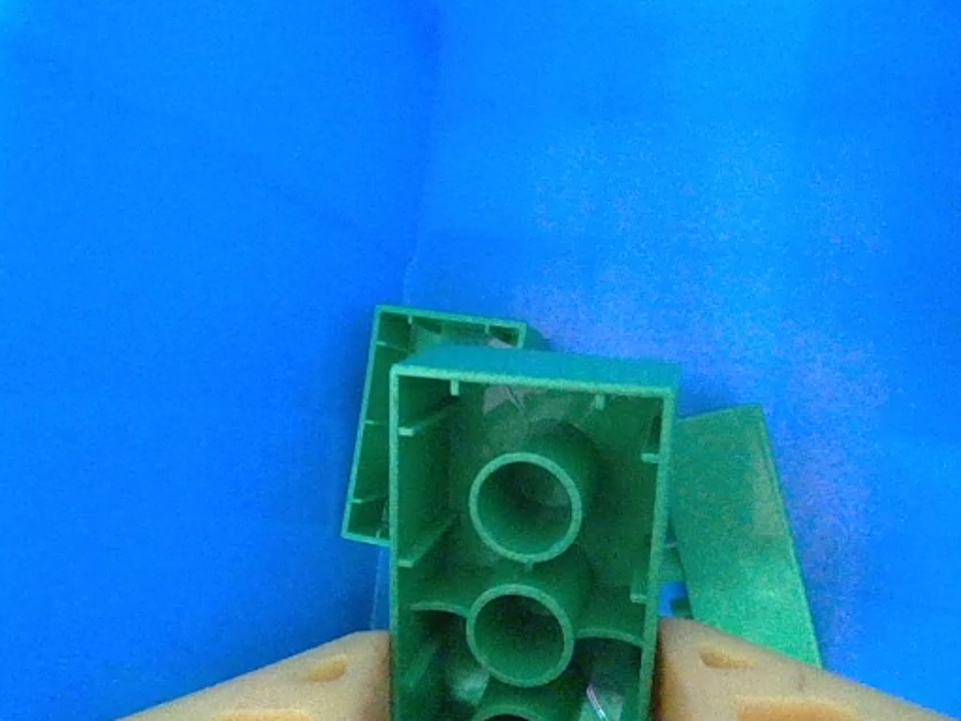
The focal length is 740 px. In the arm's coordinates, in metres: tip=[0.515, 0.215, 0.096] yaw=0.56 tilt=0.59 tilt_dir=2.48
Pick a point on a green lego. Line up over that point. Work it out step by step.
Green lego: at (531, 456)
Going straight down, the gripper lands at: (522, 665)
Error right in the picture ≈ 0.005 m
Error up in the picture ≈ 0.026 m
Picture right, in the arm's axes = (cos(yaw), sin(yaw)) = (cos(0.56), sin(0.56)) = (0.847, 0.531)
Picture up, in the arm's axes = (-sin(yaw), cos(yaw)) = (-0.531, 0.847)
Move = error right · picture right + error up · picture up = 0.005 · (0.847, 0.531) + 0.026 · (-0.531, 0.847) = (-0.010, 0.025) m
New position = tip + move = (0.515, 0.215) + (-0.010, 0.025) = (0.505, 0.240) m
Length of the move = √((-0.010)² + 0.025²) = 0.027 m
Already lined up (within 0.02 m)? 0.027 ≥ 0.02, so no
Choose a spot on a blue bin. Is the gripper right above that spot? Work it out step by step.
Blue bin: at (802, 168)
Going straight down, the gripper lands at: (522, 665)
Error right in the picture ≈ 0.048 m
Error up in the picture ≈ 0.087 m
Picture right, in the arm's axes = (cos(yaw), sin(yaw)) = (cos(0.56), sin(0.56)) = (0.847, 0.531)
Picture up, in the arm's axes = (-sin(yaw), cos(yaw)) = (-0.531, 0.847)
Move = error right · picture right + error up · picture up = 0.048 · (0.847, 0.531) + 0.087 · (-0.531, 0.847) = (-0.006, 0.099) m
New position = tip + move = (0.515, 0.215) + (-0.006, 0.099) = (0.509, 0.314) m
Length of the move = √((-0.006)² + 0.099²) = 0.099 m
Lined up (within 0.02 m)? 0.099 ≥ 0.02, so no
